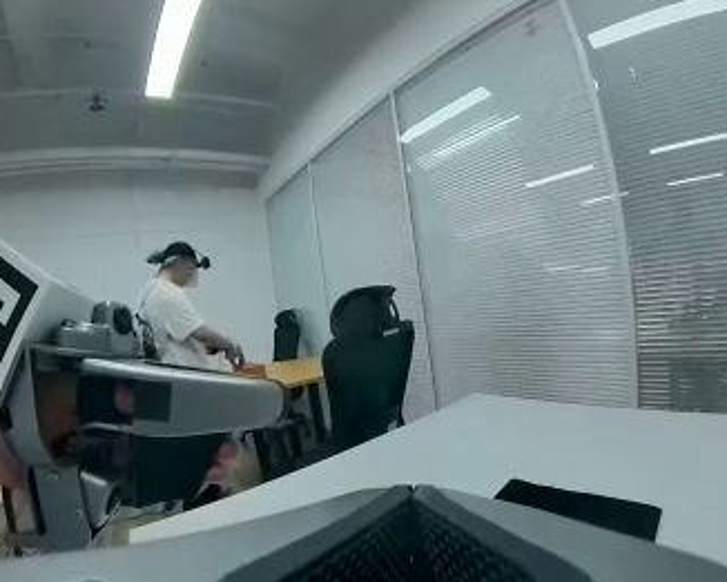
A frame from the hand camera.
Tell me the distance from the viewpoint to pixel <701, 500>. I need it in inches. ~10.5 inches
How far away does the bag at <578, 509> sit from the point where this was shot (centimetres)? ~34.7 centimetres
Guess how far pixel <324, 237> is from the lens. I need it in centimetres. ~270.3 centimetres
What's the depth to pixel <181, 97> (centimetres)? ~251.8 centimetres
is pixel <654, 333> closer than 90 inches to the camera Yes
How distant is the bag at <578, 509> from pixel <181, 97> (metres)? ~3.416 metres
